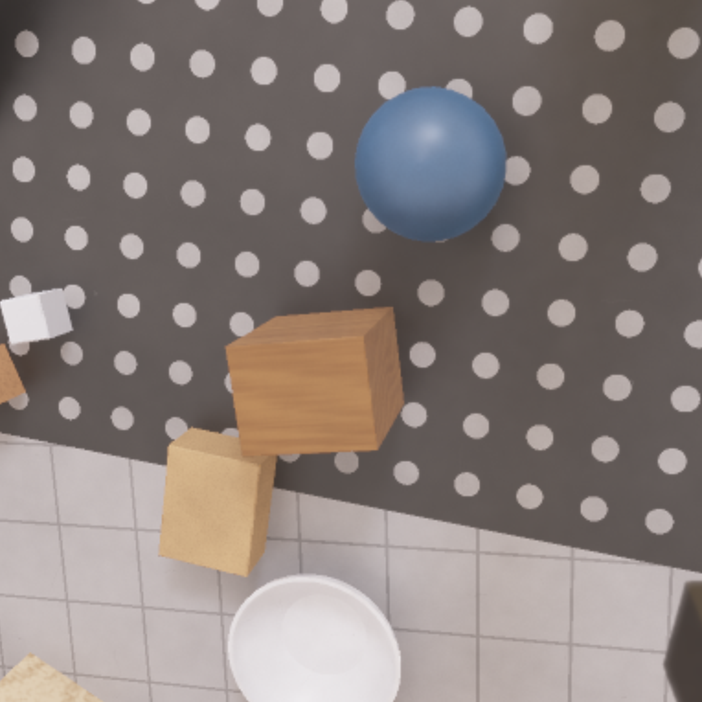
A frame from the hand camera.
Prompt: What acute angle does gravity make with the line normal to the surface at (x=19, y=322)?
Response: 0 degrees

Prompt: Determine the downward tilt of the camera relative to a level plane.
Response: 71 degrees

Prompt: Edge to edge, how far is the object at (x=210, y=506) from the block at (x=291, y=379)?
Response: 2 centimetres

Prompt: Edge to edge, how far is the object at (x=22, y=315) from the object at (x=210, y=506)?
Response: 8 centimetres

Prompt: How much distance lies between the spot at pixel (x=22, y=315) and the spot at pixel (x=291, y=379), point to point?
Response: 17 centimetres

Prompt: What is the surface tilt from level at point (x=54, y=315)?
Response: 89 degrees

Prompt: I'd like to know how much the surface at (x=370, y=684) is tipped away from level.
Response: 41 degrees

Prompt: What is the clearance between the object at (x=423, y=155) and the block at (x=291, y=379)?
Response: 4 centimetres

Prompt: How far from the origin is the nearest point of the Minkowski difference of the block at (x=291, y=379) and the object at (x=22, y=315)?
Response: 12 centimetres

